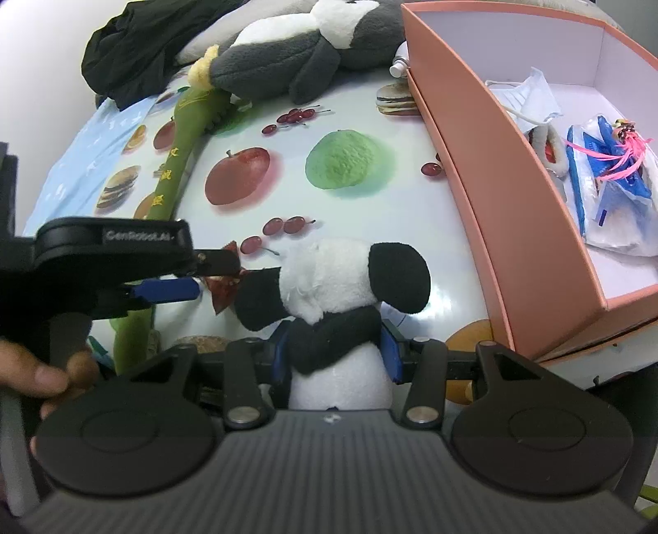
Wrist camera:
Q: Do you have the small black-and-white panda plush in sight? (yes/no)
A: yes
Q: Find the large grey-and-white plush and give the pixel.
A: (296, 62)
Q: What's the z-distance of point (400, 370) from the camera? Measure in centimeters. A rough figure will do.
A: The distance between the lens and point (400, 370) is 9 cm.
Q: Any orange box in view? (yes/no)
A: yes
